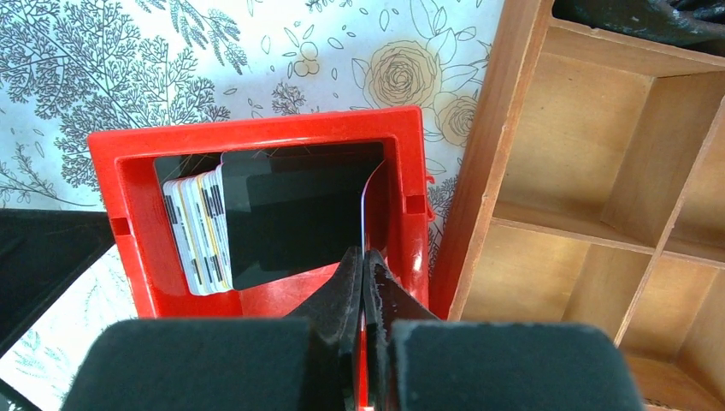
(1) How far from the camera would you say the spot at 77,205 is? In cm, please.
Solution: 21.8 centimeters
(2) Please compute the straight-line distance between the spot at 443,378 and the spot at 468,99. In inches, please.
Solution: 7.5 inches
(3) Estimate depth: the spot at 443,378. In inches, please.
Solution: 1.2 inches
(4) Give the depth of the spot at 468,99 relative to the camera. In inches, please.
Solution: 7.8 inches
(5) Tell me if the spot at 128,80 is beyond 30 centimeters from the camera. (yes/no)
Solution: no
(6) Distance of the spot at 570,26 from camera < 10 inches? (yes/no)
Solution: yes
